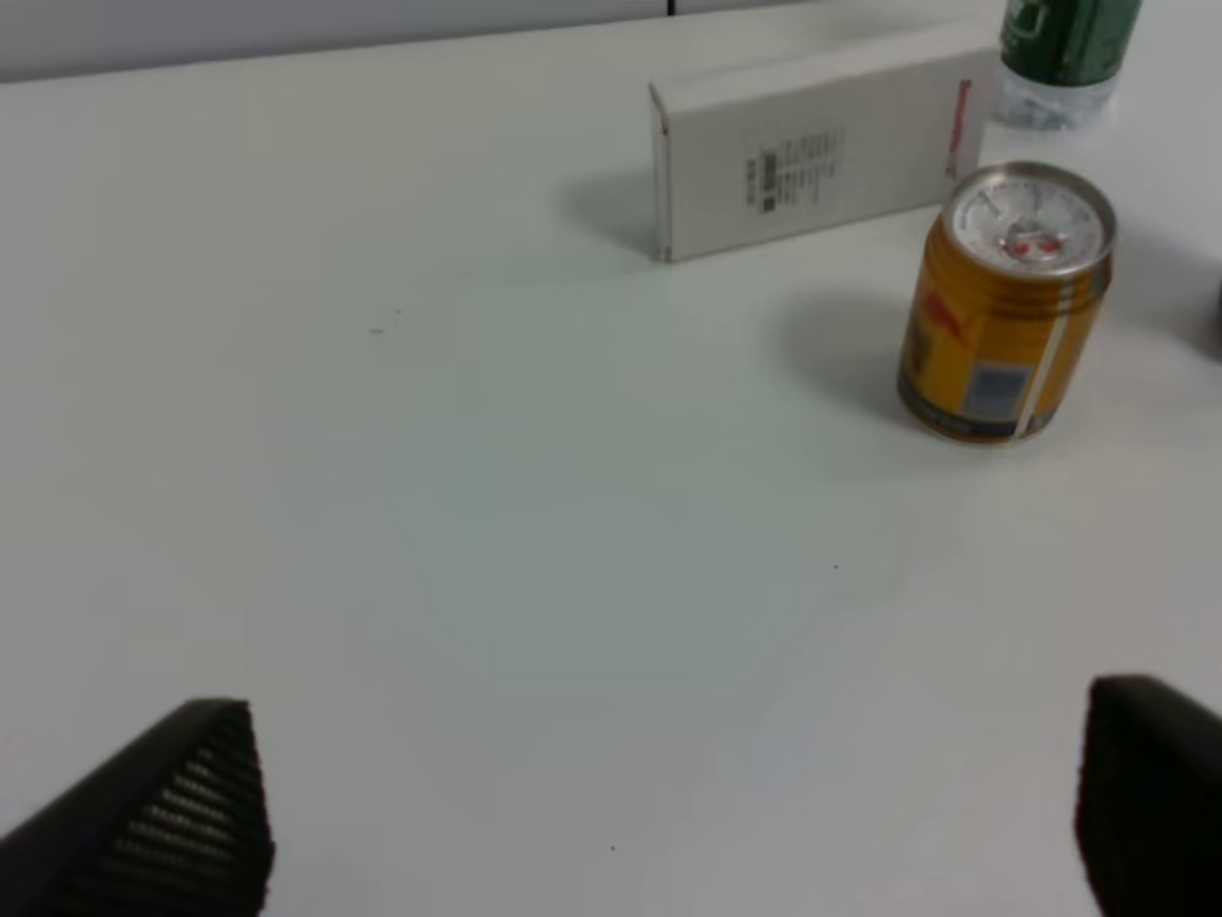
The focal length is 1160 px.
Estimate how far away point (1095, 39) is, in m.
0.511
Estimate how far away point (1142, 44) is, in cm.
58.7
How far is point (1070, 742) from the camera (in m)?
0.363
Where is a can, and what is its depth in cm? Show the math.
Position in the image: (1005, 306)
Edges: (948, 434), (1055, 166)
Size in pixels = sqrt((1055 - 948)^2 + (434 - 166)^2) = 289 px
Physical size: about 10.2 cm
Distance from the camera = focal length * physical size / size in pixels = 1160 * 10.2 / 289 = 40.9 cm
